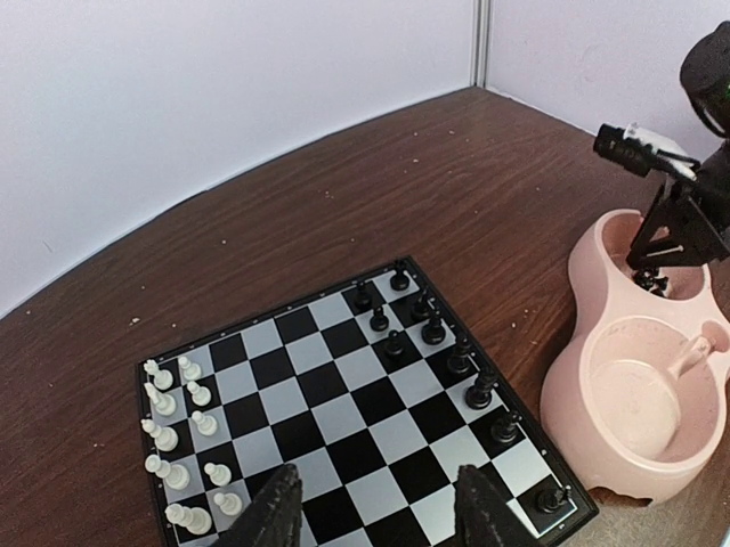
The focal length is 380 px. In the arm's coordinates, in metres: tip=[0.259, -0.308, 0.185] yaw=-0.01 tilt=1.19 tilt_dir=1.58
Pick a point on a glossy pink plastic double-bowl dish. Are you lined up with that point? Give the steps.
Glossy pink plastic double-bowl dish: pixel (632, 405)
Spot straight below the gripper: (391, 540)
Offset right in the image ~ 0.198 m
Offset up in the image ~ 0.081 m
Image right, in the arm's axes = (cos(yaw), sin(yaw)) = (cos(-0.01), sin(-0.01)) = (1.000, -0.010)
Image up, in the arm's axes = (-sin(yaw), cos(yaw)) = (0.010, 1.000)
Move = offset right * image right + offset up * image up = 0.198 * (1.000, -0.010) + 0.081 * (0.010, 1.000) = (0.199, 0.079) m
Target = tip + move = (0.259, -0.308) + (0.199, 0.079) = (0.458, -0.229) m
Distance to move = sqrt(0.199**2 + 0.079**2) = 0.214 m
Lined up (within 0.02 m)? 0.214 >= 0.02, so no
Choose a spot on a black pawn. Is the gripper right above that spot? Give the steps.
Black pawn: pixel (379, 321)
Spot straight below the gripper: (391, 540)
Offset right in the image ~ -0.008 m
Offset up in the image ~ 0.168 m
Image right, in the arm's axes = (cos(yaw), sin(yaw)) = (cos(-0.01), sin(-0.01)) = (1.000, -0.010)
Image up, in the arm's axes = (-sin(yaw), cos(yaw)) = (0.010, 1.000)
Move = offset right * image right + offset up * image up = -0.008 * (1.000, -0.010) + 0.168 * (0.010, 1.000) = (-0.006, 0.168) m
Target = tip + move = (0.259, -0.308) + (-0.006, 0.168) = (0.253, -0.140) m
Distance to move = sqrt((-0.006)**2 + 0.168**2) = 0.168 m
Lined up (within 0.02 m)? 0.168 >= 0.02, so no
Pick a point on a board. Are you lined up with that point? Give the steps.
Board: pixel (379, 430)
Spot straight below the gripper: (391, 540)
Offset right in the image ~ -0.008 m
Offset up in the image ~ 0.078 m
Image right, in the arm's axes = (cos(yaw), sin(yaw)) = (cos(-0.01), sin(-0.01)) = (1.000, -0.010)
Image up, in the arm's axes = (-sin(yaw), cos(yaw)) = (0.010, 1.000)
Move = offset right * image right + offset up * image up = -0.008 * (1.000, -0.010) + 0.078 * (0.010, 1.000) = (-0.007, 0.078) m
Target = tip + move = (0.259, -0.308) + (-0.007, 0.078) = (0.252, -0.230) m
Distance to move = sqrt((-0.007)**2 + 0.078**2) = 0.078 m
Lined up (within 0.02 m)? 0.078 >= 0.02, so no
